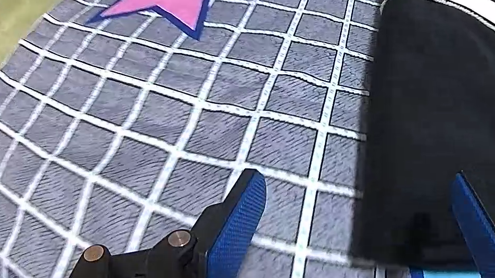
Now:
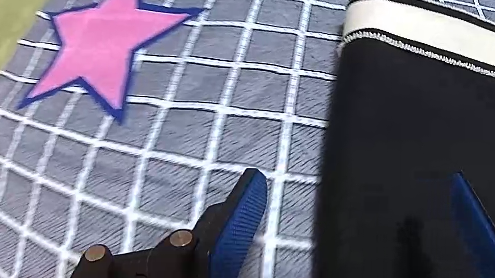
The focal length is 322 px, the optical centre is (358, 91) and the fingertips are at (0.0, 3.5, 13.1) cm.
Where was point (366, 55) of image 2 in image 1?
[405, 7]
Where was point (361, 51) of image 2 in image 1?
[398, 4]
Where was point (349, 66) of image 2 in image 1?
[389, 18]
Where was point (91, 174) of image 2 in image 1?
[163, 71]
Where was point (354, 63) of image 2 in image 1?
[393, 15]
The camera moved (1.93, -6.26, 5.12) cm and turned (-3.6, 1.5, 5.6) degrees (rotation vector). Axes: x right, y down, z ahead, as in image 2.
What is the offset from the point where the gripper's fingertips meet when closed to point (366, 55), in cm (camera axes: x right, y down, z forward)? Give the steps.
Same point in image 1: (405, 7)
Lens distortion: small
Corrected for the turn = (405, 7) rotated by (3.6, -1.5, -5.6) degrees = (388, -19)
Parallax in y = -19 - 55 = -74 px
Pixels from centre = -19 - 91 = -110 px
Depth = (focal length * move down - pixels from centre * move ahead) / parallax = (322 * (-6.26) - (-110) * 5.12) / (-74) = (-2015.72 - (-563.2)) / (-74) = -1452.52 / (-74) = 19.6 cm
Right of the camera = (x - centre x) * depth / focal length = (366 - 358) * 19.6 / 322 = 0.5 cm
Down from the camera = (y - centre y) * depth / focal length = (55 - 91) * 19.6 / 322 = -2.2 cm
Offset = (right, down, depth) - fingertips = (0.5, -2.2, 19.6) - (0.0, 3.5, 13.1) = (0.5, -5.7, 6.5) cm
If I closed now, would that point be between the fingertips? no
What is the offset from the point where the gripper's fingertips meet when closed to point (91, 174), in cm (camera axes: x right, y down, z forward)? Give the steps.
Same point in image 1: (163, 71)
Lens distortion: too large to triangulate
Estimated depth ≈ 13.9 cm
Right of the camera ≈ -16.2 cm
Down from the camera ≈ 5.0 cm
Offset = (right, down, depth) - fingertips = (-16.2, 5.0, 13.9) - (0.0, 3.5, 13.1) = (-16.2, 1.5, 0.8) cm
If I closed now, would that point be between the fingertips? no
